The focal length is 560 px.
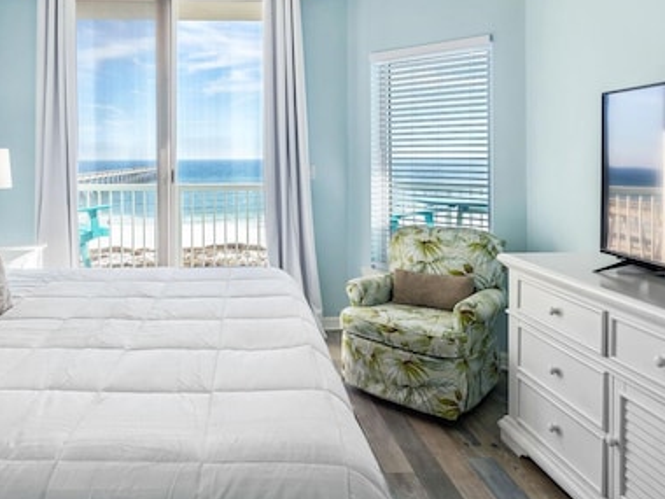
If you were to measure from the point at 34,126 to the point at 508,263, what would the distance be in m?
3.40

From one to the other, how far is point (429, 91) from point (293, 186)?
45.9 inches

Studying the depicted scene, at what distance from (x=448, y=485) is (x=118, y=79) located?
3.46m

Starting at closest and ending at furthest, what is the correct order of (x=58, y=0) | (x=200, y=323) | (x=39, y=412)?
(x=39, y=412), (x=200, y=323), (x=58, y=0)

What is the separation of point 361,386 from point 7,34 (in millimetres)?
3520

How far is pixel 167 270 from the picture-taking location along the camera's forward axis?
2.81 m

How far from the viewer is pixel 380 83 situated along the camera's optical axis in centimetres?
418

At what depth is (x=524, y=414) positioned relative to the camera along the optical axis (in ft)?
8.88

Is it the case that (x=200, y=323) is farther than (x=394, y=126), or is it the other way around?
(x=394, y=126)

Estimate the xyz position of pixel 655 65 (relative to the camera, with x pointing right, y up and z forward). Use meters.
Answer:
(1.37, 0.80, 2.64)

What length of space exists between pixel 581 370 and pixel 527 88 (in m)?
2.09

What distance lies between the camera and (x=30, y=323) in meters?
1.90

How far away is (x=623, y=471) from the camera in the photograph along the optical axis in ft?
6.81

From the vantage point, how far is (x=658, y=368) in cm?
189

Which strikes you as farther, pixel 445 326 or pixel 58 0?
pixel 58 0

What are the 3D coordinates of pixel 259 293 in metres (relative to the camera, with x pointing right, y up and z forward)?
(-0.32, -0.18, 2.40)

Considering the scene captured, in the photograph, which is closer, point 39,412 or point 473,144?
point 39,412

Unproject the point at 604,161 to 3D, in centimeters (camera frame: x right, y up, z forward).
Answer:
(112, 38, 256)

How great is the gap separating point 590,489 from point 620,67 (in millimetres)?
1884

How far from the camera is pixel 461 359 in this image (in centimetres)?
295

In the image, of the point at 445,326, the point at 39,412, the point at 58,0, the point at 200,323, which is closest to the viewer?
the point at 39,412

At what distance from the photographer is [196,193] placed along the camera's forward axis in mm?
4311

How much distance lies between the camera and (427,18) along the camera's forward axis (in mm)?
3931
